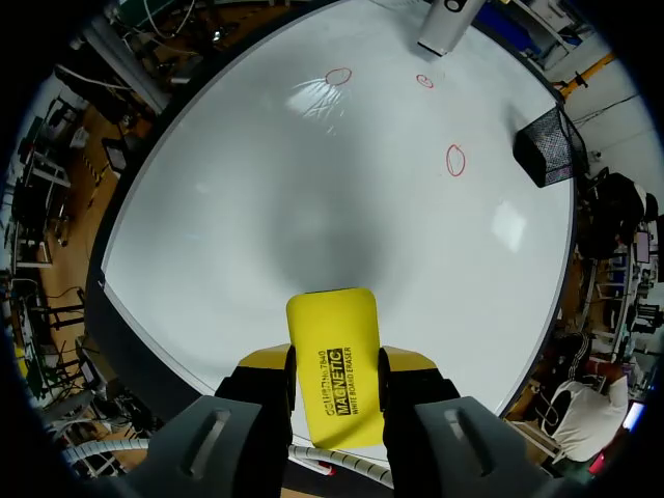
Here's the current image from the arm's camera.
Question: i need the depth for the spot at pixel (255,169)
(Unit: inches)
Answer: About 7.2 in

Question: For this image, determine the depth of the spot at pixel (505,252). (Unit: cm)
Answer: About 19.6 cm

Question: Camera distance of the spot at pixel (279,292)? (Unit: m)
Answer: About 0.179 m

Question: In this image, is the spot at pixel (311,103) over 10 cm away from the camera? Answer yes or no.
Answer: Yes

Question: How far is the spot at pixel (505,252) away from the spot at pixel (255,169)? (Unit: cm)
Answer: About 27.9 cm

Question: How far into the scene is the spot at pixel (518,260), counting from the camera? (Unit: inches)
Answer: About 7.8 in

